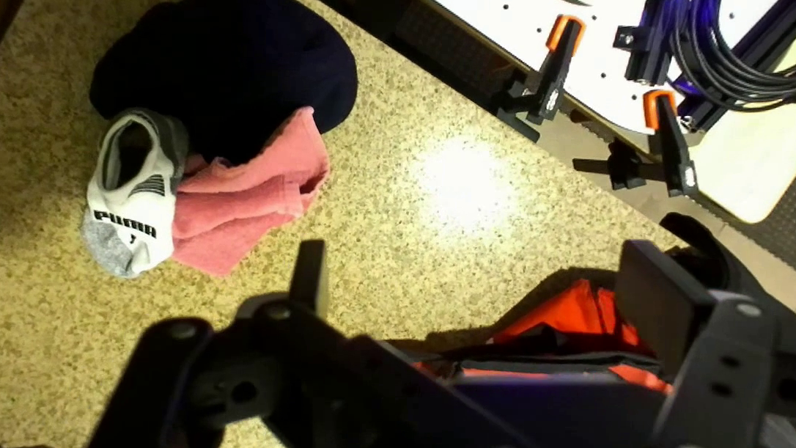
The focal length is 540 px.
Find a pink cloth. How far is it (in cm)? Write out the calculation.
Position in the image: (247, 204)
Opposite edges: (173, 232), (328, 162)
Span in the image = √((328 − 173)² + (232 − 162)²) = 170 px
Actual span ≈ 15.1 cm
Depth = focal length × actual span / span in the image = 540 × 15.1 / 170 = 48.0 cm
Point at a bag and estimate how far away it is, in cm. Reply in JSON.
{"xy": [562, 317], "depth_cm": 52.0}
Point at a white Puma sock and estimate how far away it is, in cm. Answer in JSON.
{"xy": [133, 197], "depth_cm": 42.3}
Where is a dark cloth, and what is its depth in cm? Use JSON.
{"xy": [225, 64], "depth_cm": 41.7}
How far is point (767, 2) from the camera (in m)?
0.53
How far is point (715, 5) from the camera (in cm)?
48.9
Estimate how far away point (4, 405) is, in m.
0.52
